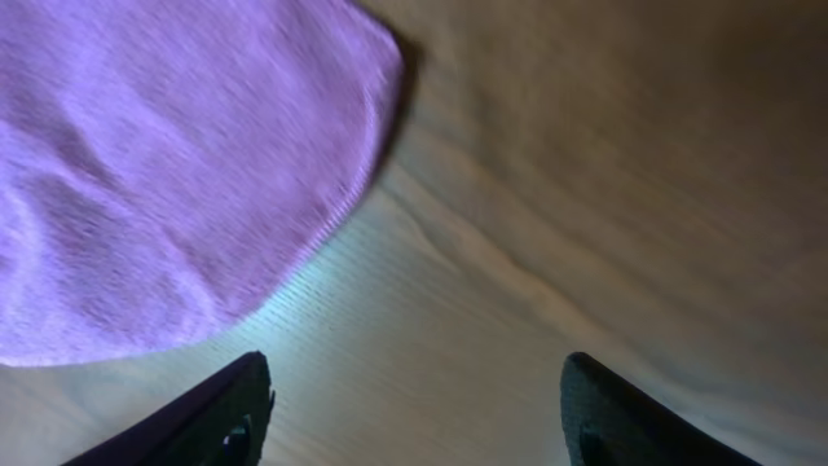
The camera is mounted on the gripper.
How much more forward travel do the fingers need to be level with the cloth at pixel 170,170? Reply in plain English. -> Close to 12.8 cm.
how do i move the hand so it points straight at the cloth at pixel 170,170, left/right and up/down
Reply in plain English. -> Translate 12.0 cm to the left and 1.2 cm up.
